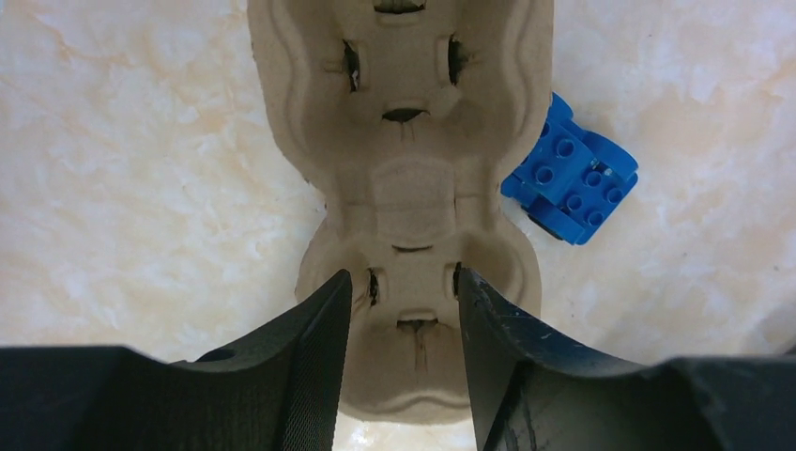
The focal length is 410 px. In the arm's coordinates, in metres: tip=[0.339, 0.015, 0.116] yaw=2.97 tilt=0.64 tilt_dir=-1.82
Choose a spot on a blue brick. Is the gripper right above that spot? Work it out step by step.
Blue brick: pixel (573, 178)
Going straight down, the gripper lands at: (394, 219)
Gap right in the image ≈ 0.091 m
Gap up in the image ≈ 0.029 m
Image right, in the arm's axes = (cos(yaw), sin(yaw)) = (cos(2.97), sin(2.97)) = (-0.985, 0.171)
Image up, in the arm's axes = (-sin(yaw), cos(yaw)) = (-0.171, -0.985)
Move = gap right · image right + gap up · image up = 0.091 · (-0.985, 0.171) + 0.029 · (-0.171, -0.985) = (-0.095, -0.013) m
Target = tip + move = (0.339, 0.015) + (-0.095, -0.013) = (0.244, 0.002) m
Distance to move = √((-0.095)² + (-0.013)²) = 0.096 m
Lined up (within 0.02 m)? 0.096 ≥ 0.02, so no
